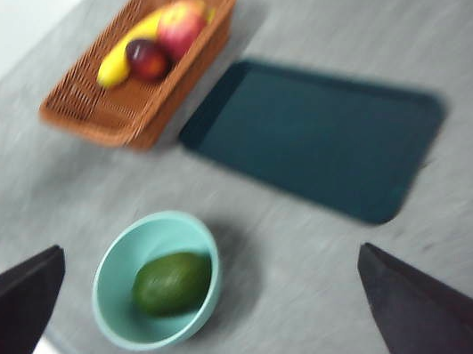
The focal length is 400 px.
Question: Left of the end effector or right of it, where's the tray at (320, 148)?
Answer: Right, judging by the image.

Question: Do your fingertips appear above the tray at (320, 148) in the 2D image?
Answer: No.

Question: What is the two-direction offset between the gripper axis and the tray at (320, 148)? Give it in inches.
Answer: In gripper coordinates, pointing the fingers straight at the tray at (320, 148) calls for a shift of 4.5 inches to the right and 2.7 inches down.

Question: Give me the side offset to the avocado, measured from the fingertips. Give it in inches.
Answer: That's 1.3 inches to the left.

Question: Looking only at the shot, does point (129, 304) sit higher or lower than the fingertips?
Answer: In the shot, point (129, 304) appears lower than the fingertips.

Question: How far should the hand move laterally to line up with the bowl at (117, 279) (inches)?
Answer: 3.5 inches to the left, more or less.

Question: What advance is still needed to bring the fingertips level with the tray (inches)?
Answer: The tray is 11.5 inches ahead.

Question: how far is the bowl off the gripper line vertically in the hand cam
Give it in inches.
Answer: Target offset 6.7 inches down.

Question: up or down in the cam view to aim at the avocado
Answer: It has to go down to point at the avocado.

